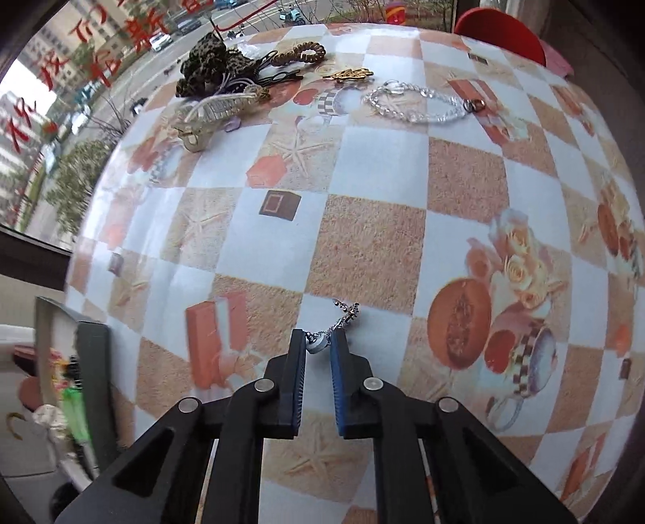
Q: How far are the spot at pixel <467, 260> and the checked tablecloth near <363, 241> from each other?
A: approx. 6.5 cm
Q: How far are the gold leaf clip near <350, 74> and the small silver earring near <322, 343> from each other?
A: approx. 23.1 cm
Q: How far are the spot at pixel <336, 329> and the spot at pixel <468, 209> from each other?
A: approx. 11.3 cm
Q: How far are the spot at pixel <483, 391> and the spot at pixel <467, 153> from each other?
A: approx. 16.3 cm
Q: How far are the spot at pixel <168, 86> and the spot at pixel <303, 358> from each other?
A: approx. 42.4 cm
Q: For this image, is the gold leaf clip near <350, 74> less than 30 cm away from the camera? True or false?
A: true
